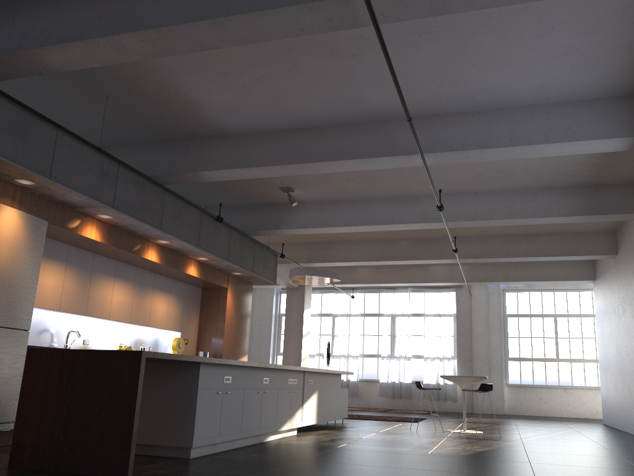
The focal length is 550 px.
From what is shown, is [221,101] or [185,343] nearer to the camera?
[221,101]

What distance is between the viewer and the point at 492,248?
38.9 feet

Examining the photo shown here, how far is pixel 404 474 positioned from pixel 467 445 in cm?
281

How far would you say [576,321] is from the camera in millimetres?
16496

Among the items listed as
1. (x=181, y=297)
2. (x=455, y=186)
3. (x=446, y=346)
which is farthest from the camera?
(x=446, y=346)

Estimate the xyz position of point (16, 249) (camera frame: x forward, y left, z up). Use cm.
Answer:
(582, 344, 1)

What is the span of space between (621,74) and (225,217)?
7147 mm

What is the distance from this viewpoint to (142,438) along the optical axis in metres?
5.41

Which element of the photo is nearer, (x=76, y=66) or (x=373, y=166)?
(x=76, y=66)

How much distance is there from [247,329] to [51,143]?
6181mm

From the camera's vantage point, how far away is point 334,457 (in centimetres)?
578

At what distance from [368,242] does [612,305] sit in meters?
5.46

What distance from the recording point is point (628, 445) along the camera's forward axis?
8.10 m

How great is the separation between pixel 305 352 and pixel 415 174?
8458 millimetres

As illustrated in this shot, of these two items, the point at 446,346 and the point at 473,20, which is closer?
the point at 473,20

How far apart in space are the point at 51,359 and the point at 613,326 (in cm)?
1097

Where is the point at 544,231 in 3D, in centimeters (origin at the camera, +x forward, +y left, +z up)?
(1145, -426, 39)

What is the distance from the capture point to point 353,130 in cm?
693

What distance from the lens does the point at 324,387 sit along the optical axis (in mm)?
9188

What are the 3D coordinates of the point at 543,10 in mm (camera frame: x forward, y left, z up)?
(4768, -1763, 2078)

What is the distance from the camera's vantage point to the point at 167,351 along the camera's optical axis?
9856 millimetres

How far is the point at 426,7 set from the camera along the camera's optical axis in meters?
4.03

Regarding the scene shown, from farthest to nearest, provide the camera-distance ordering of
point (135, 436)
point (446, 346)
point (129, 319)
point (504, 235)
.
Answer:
point (446, 346)
point (504, 235)
point (129, 319)
point (135, 436)
